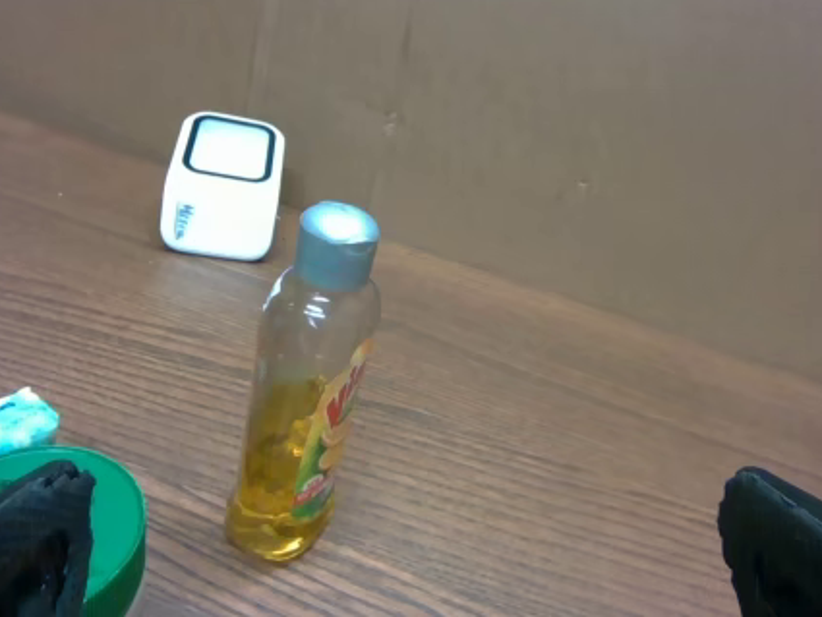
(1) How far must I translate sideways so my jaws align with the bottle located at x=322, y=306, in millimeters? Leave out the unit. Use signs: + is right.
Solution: -39
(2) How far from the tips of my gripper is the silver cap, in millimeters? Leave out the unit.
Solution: 151
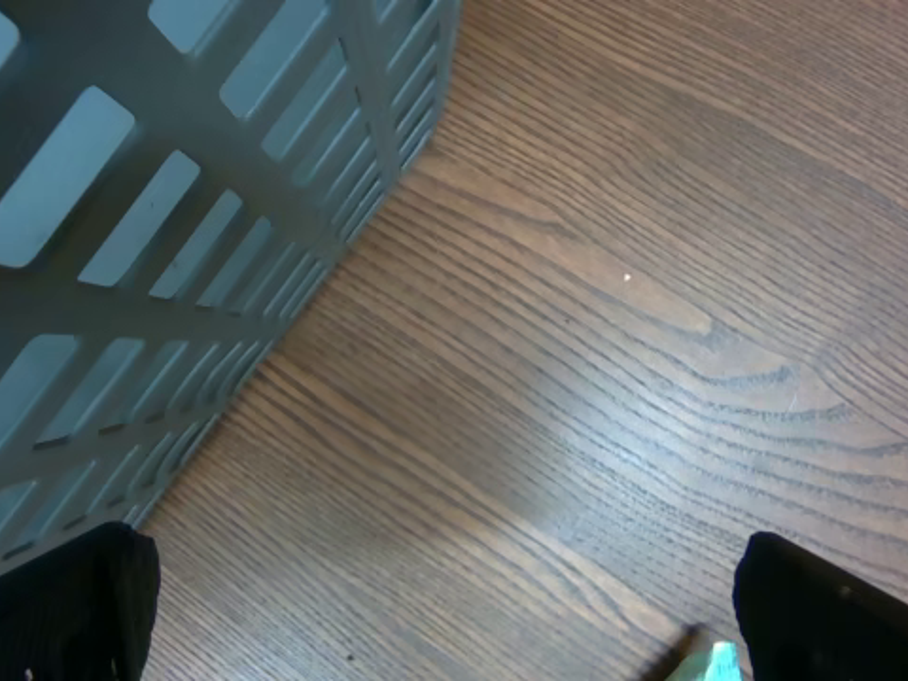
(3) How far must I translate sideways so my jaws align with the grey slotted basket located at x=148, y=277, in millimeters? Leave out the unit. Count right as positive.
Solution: -62
